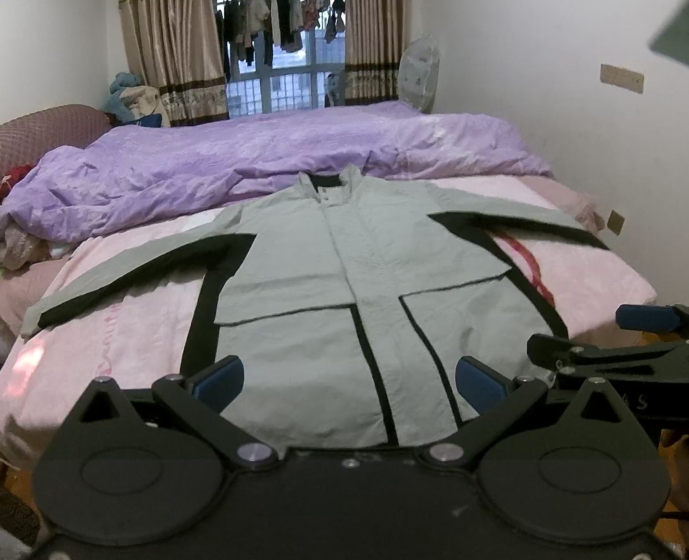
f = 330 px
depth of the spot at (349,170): 820 mm.
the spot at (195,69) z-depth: 1951 mm.
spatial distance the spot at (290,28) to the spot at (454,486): 3607 mm.
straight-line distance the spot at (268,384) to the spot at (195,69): 2559 mm.
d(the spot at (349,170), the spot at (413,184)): 170 mm.
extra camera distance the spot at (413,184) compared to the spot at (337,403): 466 mm.
